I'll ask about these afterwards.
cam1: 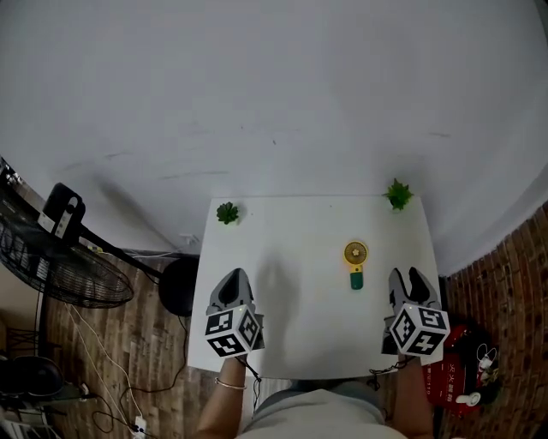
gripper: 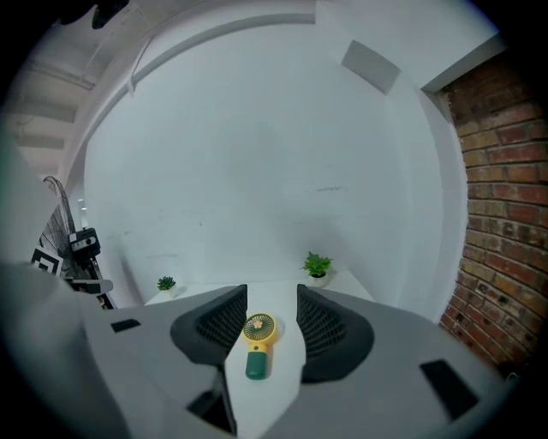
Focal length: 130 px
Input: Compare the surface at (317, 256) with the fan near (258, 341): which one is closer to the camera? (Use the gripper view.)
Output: The fan near (258, 341), by the look of it.
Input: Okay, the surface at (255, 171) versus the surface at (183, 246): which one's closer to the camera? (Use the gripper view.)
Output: The surface at (255, 171) is closer.
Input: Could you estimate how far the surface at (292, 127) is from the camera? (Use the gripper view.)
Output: I'd say 36.2 cm.
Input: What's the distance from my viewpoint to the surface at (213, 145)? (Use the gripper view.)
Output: It's about 38.8 cm away.
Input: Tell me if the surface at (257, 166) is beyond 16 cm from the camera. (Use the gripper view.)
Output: Yes.
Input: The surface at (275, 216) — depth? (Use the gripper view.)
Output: 41.1 cm.
